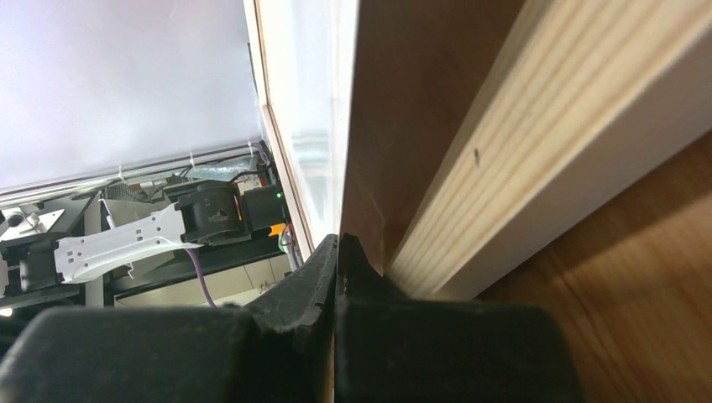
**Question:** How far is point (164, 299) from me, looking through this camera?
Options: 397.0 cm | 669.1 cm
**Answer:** 397.0 cm

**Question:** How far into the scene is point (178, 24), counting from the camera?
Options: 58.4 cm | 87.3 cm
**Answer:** 58.4 cm

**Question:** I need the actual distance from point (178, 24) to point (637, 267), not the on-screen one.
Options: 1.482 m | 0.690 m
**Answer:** 0.690 m

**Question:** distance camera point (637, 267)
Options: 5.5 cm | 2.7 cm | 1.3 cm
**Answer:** 5.5 cm

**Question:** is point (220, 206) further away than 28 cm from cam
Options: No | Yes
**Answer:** Yes

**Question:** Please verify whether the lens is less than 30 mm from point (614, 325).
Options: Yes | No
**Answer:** No

